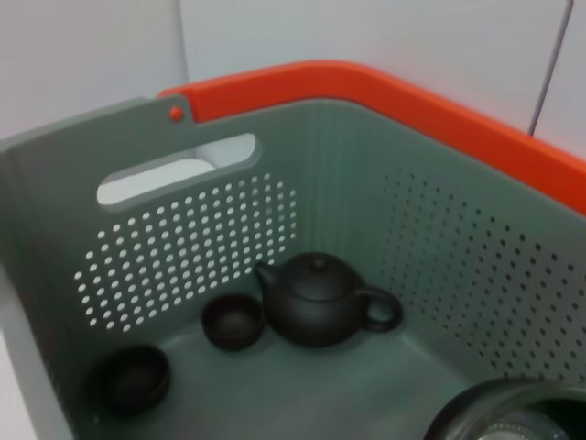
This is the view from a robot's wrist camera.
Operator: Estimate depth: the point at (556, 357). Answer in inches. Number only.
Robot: 13.3
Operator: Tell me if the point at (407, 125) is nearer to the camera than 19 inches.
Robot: yes
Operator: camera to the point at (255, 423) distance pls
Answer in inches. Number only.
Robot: 15.2
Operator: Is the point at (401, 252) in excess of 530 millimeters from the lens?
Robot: no
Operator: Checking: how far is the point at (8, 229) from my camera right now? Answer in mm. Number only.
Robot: 295
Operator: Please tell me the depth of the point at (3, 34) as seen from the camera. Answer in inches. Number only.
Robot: 19.2
